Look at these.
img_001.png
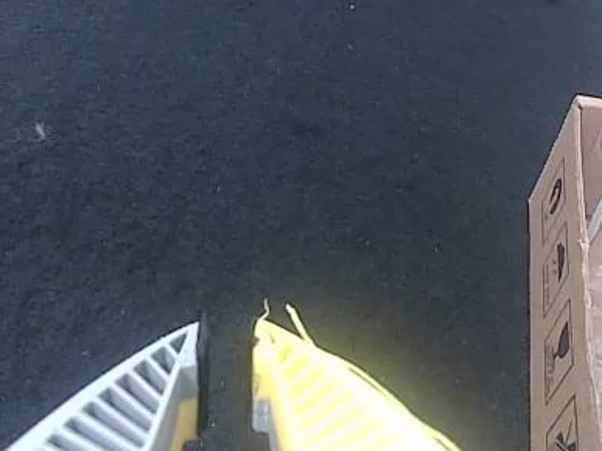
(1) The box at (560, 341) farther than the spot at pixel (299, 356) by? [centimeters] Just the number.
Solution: 9.5
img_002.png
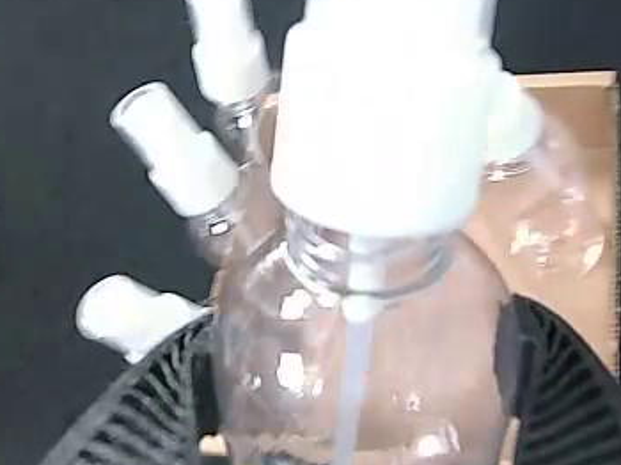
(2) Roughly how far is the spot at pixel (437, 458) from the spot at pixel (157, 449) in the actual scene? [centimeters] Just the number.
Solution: 4.4
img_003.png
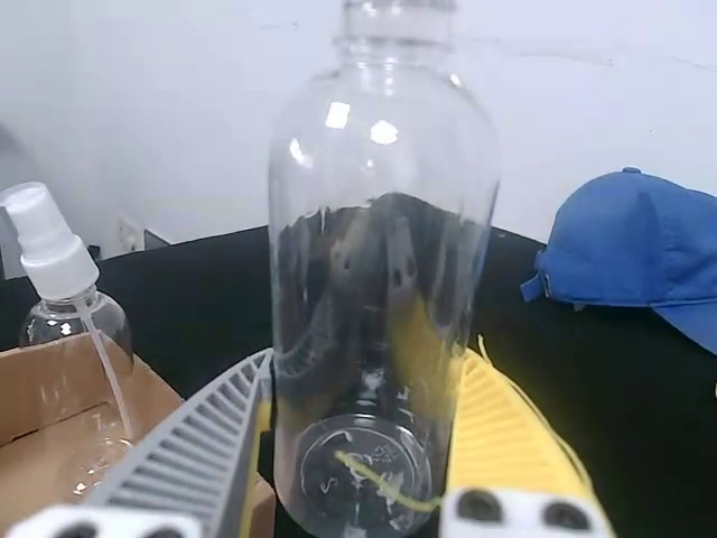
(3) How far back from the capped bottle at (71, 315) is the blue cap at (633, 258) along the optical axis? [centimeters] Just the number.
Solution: 27.3
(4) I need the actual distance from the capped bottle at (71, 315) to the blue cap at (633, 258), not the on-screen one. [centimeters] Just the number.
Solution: 44.7
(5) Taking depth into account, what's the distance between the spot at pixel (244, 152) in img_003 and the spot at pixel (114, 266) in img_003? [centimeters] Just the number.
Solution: 67.0
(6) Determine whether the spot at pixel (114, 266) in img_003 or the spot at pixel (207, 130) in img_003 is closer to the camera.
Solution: spot at pixel (114, 266) in img_003
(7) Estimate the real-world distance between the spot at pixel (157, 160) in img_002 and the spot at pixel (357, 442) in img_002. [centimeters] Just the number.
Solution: 16.7
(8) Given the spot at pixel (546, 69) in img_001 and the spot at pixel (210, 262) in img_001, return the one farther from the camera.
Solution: spot at pixel (546, 69) in img_001
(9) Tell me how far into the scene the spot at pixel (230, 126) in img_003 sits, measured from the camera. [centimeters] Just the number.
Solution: 111.6
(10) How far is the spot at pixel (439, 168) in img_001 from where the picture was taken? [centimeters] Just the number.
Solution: 30.3
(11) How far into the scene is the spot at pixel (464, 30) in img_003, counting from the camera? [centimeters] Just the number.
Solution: 70.8
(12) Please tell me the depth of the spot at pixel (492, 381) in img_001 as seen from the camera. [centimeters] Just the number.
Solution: 23.7
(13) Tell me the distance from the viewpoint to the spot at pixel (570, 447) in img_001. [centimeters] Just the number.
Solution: 18.5
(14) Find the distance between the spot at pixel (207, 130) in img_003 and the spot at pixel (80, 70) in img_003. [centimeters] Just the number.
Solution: 61.8
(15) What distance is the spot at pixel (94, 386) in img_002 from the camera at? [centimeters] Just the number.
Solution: 40.9
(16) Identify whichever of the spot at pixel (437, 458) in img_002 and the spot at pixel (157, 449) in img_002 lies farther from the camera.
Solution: spot at pixel (437, 458) in img_002
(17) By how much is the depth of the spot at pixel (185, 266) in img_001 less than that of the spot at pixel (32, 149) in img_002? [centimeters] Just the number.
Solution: 22.6
